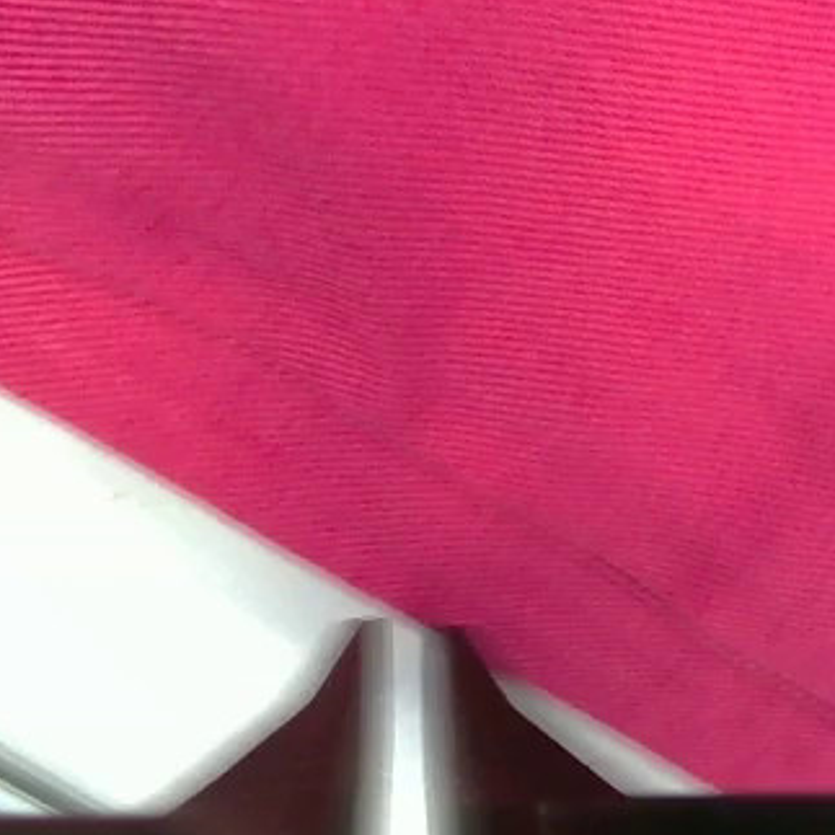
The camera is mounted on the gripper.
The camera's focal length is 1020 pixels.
Looking at the image, is the cloth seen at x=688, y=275 situated on the gripper's left or right?
A: left
B: right
-> B: right
How far should the end effector advance along its axis to be level with the cloth?
-> 0.023 m.
